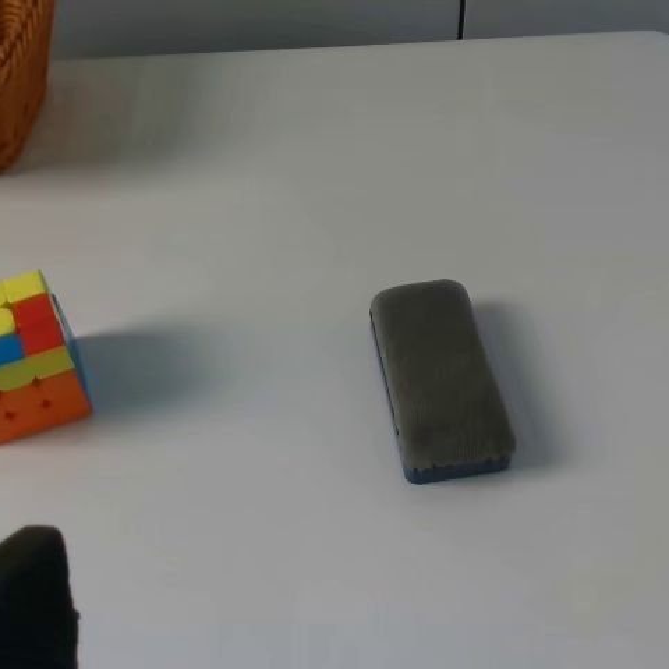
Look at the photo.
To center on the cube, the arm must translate left.
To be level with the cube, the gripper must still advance 268 mm.
